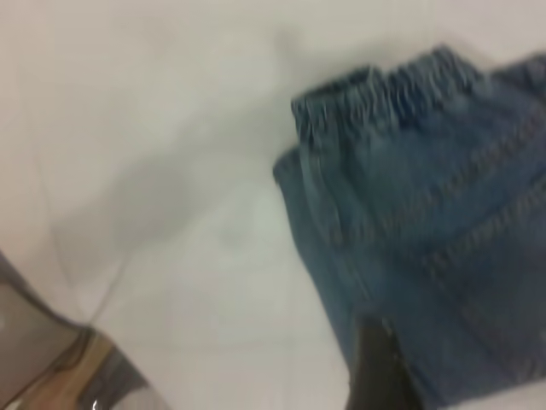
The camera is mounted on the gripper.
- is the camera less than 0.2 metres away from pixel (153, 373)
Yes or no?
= No
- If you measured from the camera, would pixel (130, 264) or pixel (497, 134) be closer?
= pixel (497, 134)
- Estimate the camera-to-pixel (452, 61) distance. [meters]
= 0.435
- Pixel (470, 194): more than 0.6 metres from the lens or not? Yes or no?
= No
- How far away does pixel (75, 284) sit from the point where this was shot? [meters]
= 0.503
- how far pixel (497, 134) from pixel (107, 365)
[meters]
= 0.396
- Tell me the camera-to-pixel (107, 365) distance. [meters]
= 0.486
